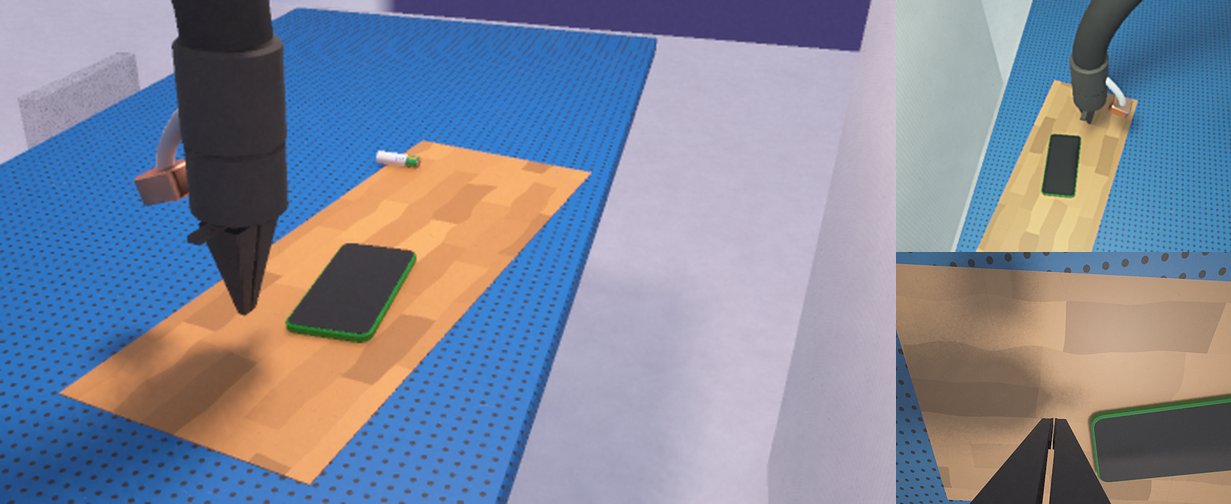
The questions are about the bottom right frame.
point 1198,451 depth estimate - 5 inches.
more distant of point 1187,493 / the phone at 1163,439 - Point 1187,493.
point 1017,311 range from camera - 4 inches.
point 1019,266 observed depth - 4 inches.
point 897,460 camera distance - 6 inches.
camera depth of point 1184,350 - 4 inches.
